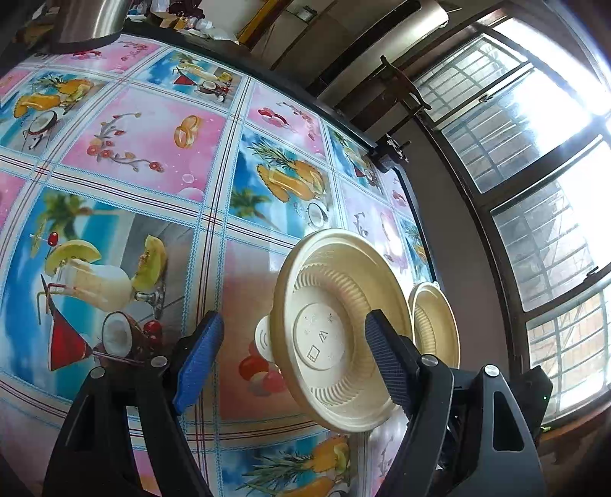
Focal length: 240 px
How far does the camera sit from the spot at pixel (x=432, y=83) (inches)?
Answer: around 53.2 in
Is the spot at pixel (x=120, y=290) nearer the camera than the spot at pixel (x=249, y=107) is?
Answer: yes
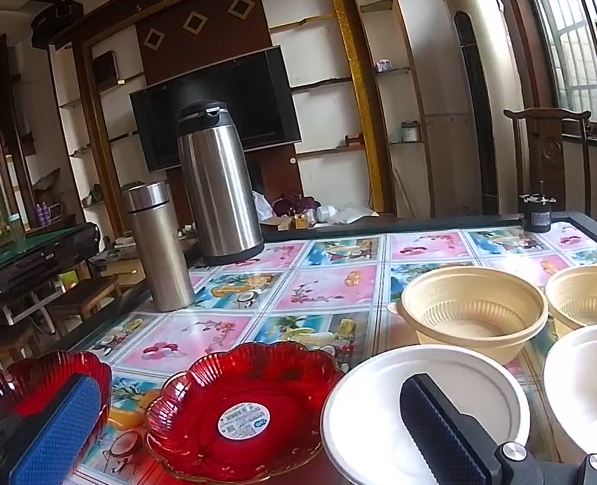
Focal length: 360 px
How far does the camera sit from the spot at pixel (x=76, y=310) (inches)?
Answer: around 55.4 in
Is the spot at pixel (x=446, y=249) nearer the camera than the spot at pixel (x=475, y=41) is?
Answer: yes
